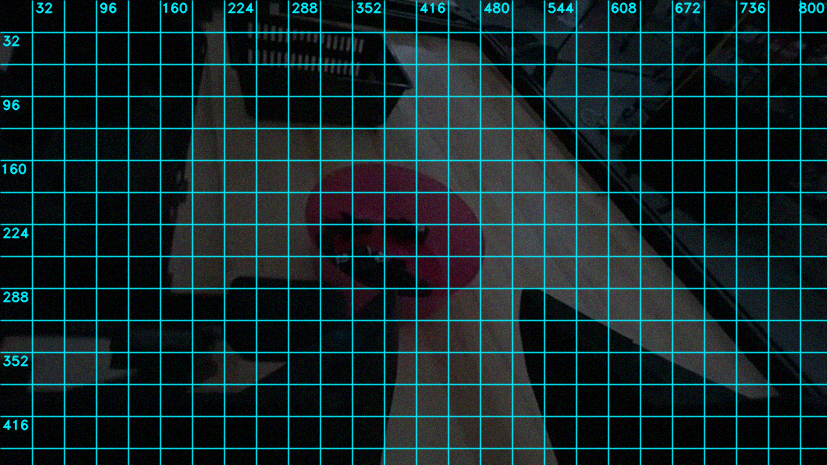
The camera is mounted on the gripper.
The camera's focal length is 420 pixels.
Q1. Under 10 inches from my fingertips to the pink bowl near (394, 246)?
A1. Yes.

